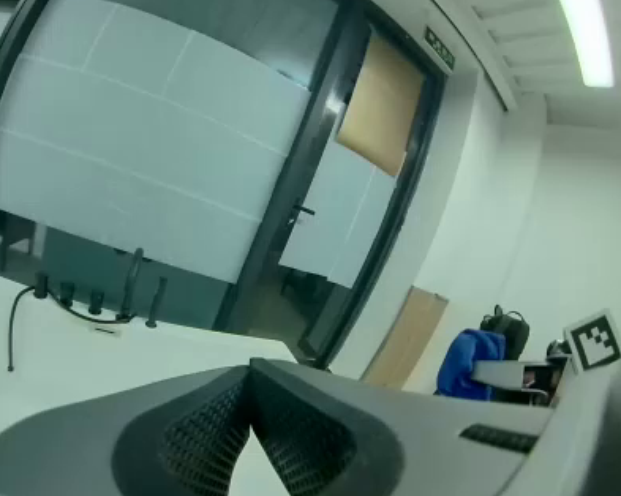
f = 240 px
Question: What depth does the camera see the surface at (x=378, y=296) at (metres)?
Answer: ~1.69 meters

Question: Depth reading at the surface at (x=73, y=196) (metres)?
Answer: ~0.72 meters

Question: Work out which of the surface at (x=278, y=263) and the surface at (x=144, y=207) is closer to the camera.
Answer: The surface at (x=144, y=207)

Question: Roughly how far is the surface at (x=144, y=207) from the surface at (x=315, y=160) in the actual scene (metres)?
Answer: ~0.91 meters

